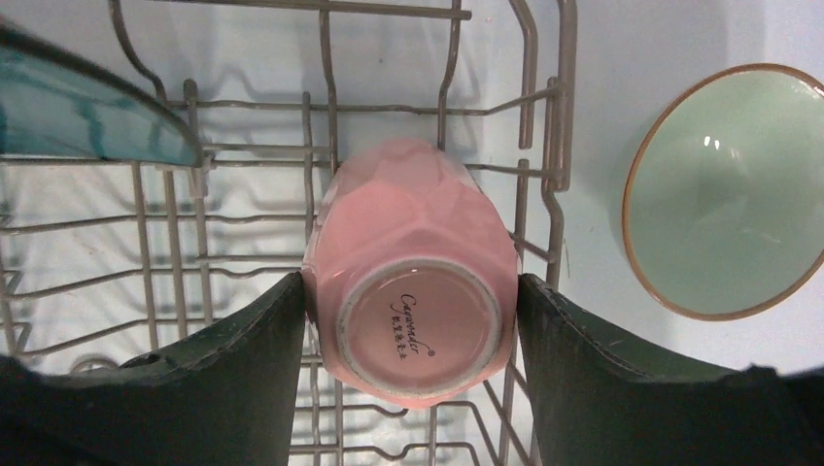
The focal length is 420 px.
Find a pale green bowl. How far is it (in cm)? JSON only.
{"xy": [722, 216], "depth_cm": 23.3}
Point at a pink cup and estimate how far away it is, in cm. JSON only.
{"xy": [410, 271], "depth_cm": 11.4}
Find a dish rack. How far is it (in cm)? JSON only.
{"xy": [498, 444], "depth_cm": 27.4}
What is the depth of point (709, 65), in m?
0.24
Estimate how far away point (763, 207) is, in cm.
22.1
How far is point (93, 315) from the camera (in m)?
0.22
